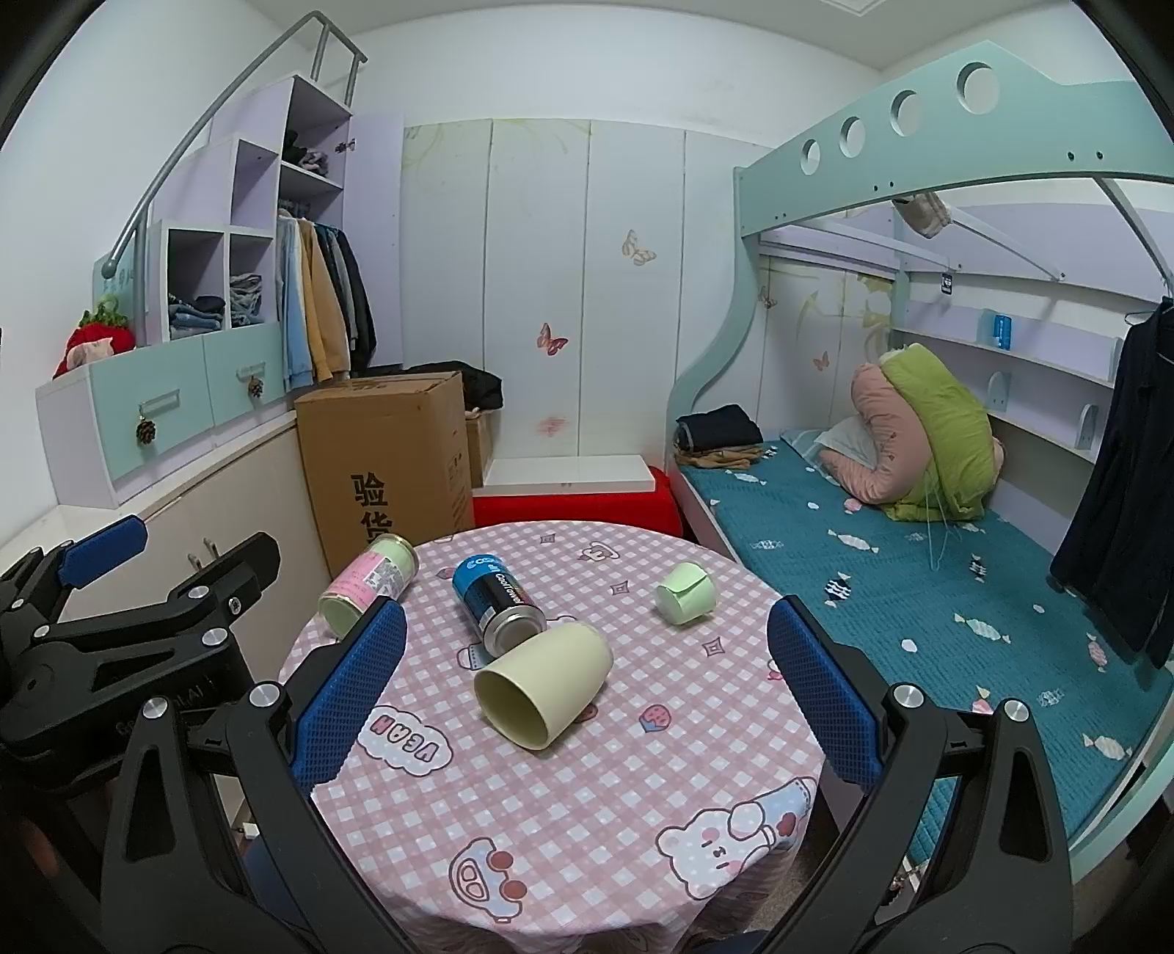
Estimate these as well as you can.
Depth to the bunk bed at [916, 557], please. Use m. Close to 1.044 meters.
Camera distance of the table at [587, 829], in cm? About 24.4 centimeters.
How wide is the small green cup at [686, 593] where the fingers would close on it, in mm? About 65 millimeters.
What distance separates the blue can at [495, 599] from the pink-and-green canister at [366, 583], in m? Around 0.148 meters.
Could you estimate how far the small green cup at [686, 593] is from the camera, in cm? That's 44.4 centimeters.
